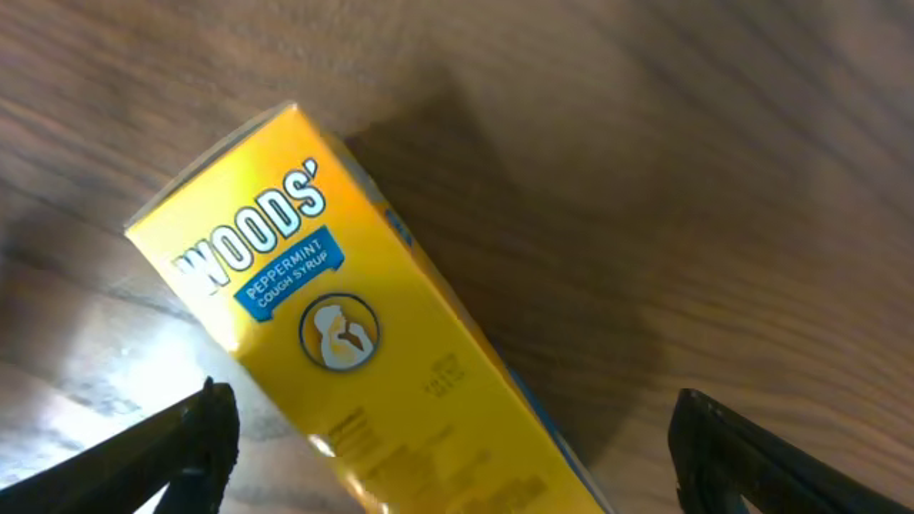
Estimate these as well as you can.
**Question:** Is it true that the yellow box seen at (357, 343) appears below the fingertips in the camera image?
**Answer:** No.

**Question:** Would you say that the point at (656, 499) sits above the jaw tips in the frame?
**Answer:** No.

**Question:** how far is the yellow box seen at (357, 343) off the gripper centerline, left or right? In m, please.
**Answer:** Left 0.019 m.

